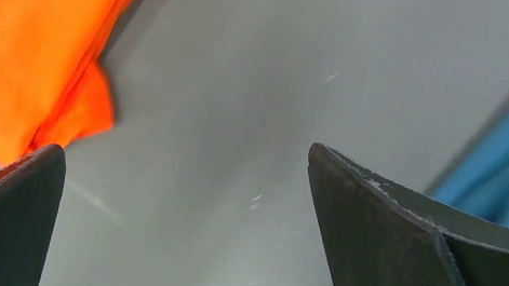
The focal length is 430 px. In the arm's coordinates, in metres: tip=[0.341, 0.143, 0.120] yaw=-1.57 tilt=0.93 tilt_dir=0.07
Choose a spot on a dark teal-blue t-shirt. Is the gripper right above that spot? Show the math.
Dark teal-blue t-shirt: at (499, 168)
Going straight down, the gripper lands at: (203, 138)
Error right in the picture ~ 0.160 m
Error up in the picture ~ -0.014 m
Picture right, in the arm's axes = (cos(yaw), sin(yaw)) = (cos(-1.57), sin(-1.57)) = (0.001, -1.000)
Picture up, in the arm's axes = (-sin(yaw), cos(yaw)) = (1.000, 0.001)
Move = error right * picture right + error up * picture up = 0.160 * (0.001, -1.000) + (-0.014) * (1.000, 0.001) = (-0.014, -0.160) m
Goal = tip + move = (0.341, 0.143) + (-0.014, -0.160) = (0.327, -0.017) m
Distance to move = sqrt((-0.014)**2 + (-0.160)**2) = 0.161 m
Lined up (within 0.02 m)? 0.161 >= 0.02, so no
